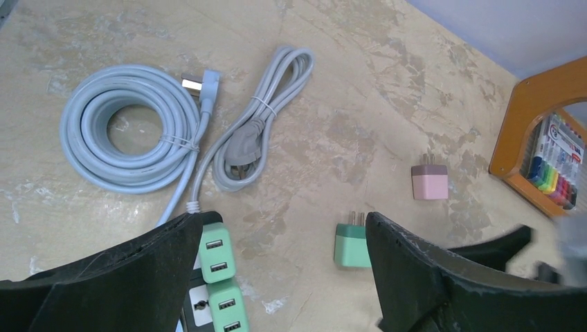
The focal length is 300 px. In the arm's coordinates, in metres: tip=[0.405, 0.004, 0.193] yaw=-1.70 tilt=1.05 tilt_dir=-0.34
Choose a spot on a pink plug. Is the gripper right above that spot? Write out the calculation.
Pink plug: pixel (428, 173)
Spot straight below the gripper: (229, 221)
Offset right in the picture: about 0.244 m
Offset up in the picture: about 0.063 m
Picture right, in the arm's axes = (cos(yaw), sin(yaw)) = (cos(-1.70), sin(-1.70)) = (-0.129, -0.992)
Picture up, in the arm's axes = (-sin(yaw), cos(yaw)) = (0.992, -0.129)
Move = offset right * picture right + offset up * picture up = 0.244 * (-0.129, -0.992) + 0.063 * (0.992, -0.129) = (0.031, -0.250) m
Target = tip + move = (0.405, 0.004) + (0.031, -0.250) = (0.436, -0.246) m
Length of the move = sqrt(0.031^2 + (-0.250)^2) = 0.252 m
Lined up (within 0.02 m)? 0.252 >= 0.02, so no
